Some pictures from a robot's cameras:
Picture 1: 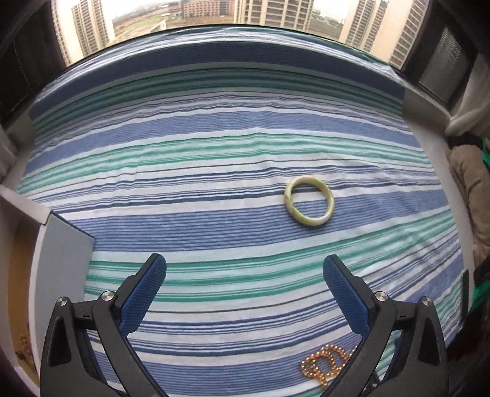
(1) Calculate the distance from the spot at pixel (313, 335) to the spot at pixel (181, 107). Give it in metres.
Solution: 0.418
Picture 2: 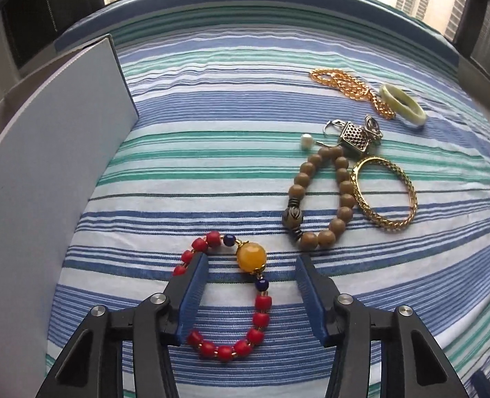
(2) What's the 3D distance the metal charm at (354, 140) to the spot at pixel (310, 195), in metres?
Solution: 0.067
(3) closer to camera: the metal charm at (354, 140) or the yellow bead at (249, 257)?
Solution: yellow bead
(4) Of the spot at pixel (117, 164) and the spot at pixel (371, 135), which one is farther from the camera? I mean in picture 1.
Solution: spot at pixel (371, 135)
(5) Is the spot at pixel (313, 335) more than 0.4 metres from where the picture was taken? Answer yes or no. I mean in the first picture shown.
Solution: No
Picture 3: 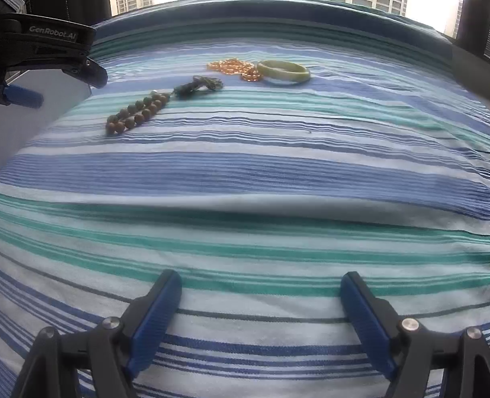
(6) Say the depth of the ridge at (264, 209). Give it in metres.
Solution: 0.150
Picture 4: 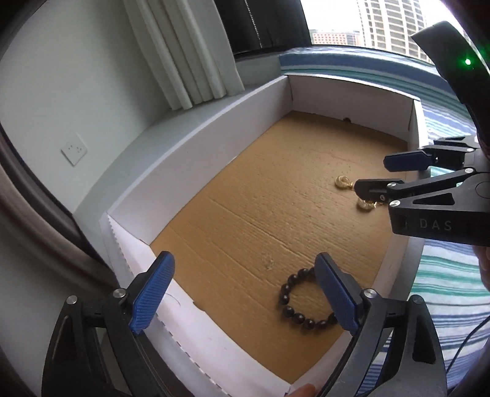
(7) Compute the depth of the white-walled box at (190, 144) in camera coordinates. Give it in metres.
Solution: 0.261
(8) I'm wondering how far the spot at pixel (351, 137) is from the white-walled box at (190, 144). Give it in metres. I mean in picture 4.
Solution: 0.282
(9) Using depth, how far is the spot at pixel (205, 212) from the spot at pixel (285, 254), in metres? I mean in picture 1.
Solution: 0.109
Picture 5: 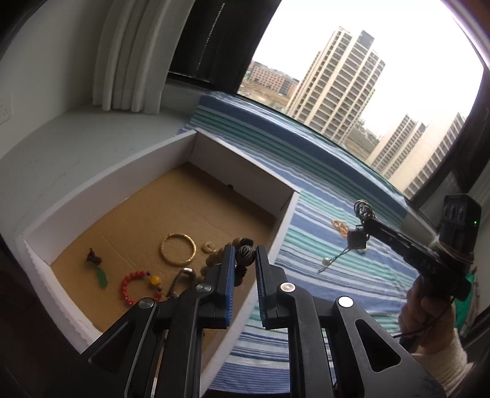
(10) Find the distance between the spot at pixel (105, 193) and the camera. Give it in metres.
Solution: 0.273
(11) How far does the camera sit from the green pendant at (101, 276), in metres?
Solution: 0.225
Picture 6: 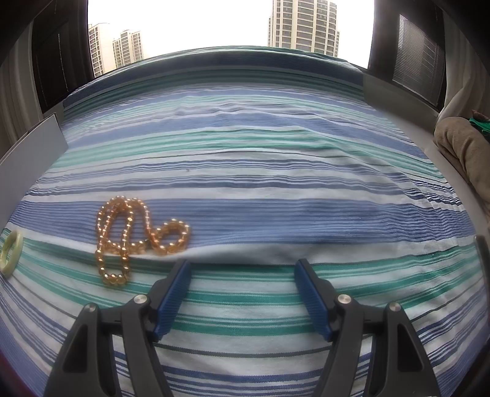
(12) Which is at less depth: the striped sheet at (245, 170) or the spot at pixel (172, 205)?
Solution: spot at pixel (172, 205)
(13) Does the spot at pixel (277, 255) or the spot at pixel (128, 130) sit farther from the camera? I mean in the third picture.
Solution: spot at pixel (128, 130)
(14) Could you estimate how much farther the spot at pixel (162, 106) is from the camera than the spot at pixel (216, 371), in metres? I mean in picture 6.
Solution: 0.282
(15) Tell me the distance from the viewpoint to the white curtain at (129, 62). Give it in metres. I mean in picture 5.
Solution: 0.462
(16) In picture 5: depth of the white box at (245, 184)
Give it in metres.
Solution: 0.471
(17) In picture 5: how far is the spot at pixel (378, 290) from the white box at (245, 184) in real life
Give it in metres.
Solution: 0.529
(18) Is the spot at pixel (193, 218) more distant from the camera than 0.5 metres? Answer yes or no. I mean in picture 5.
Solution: No
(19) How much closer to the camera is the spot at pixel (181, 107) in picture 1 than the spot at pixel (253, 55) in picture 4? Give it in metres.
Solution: 0.320
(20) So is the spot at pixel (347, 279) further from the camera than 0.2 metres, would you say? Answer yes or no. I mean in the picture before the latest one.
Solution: Yes
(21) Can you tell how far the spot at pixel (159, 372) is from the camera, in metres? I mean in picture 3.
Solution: 0.089
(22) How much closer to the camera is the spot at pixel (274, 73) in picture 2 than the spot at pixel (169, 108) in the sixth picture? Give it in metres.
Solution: 0.113
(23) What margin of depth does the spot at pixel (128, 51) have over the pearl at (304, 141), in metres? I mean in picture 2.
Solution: 0.152
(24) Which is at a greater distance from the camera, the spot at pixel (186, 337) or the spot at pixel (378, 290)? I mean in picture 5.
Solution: spot at pixel (378, 290)
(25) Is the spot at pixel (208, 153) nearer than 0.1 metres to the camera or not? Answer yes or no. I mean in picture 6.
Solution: No
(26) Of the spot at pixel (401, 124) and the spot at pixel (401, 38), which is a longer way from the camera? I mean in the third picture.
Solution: spot at pixel (401, 38)
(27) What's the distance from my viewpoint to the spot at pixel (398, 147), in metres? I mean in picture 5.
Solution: 0.769
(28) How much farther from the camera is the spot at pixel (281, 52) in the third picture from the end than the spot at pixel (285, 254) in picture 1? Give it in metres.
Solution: 0.356
